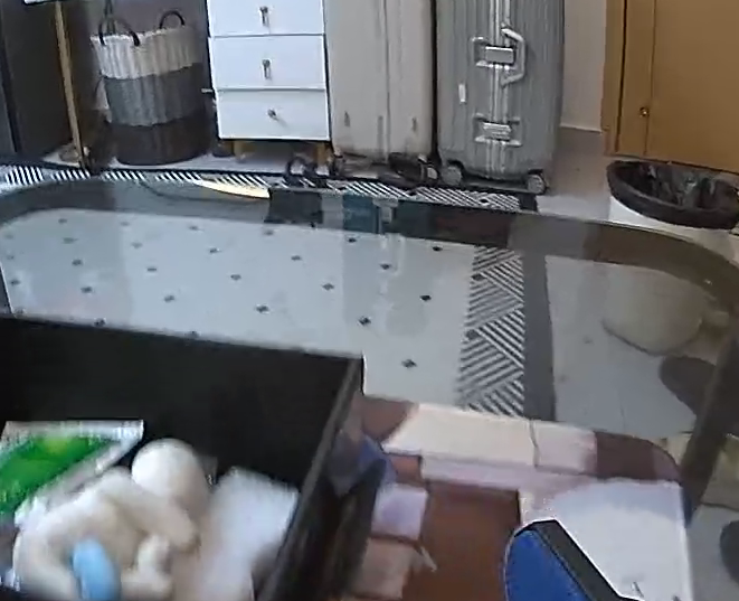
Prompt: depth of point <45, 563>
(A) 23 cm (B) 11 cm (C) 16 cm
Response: C

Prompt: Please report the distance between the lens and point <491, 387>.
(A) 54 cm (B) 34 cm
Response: B

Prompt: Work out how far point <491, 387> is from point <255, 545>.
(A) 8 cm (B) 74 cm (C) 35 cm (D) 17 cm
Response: D

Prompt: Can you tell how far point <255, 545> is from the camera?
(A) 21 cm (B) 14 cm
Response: A

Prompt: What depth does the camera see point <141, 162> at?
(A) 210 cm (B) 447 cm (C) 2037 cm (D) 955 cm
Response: A

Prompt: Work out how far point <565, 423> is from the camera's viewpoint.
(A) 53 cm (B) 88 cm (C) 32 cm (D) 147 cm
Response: C

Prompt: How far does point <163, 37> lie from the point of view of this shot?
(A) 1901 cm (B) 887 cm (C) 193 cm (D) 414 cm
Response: C

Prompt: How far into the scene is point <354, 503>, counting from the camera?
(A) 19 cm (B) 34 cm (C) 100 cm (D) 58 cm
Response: A

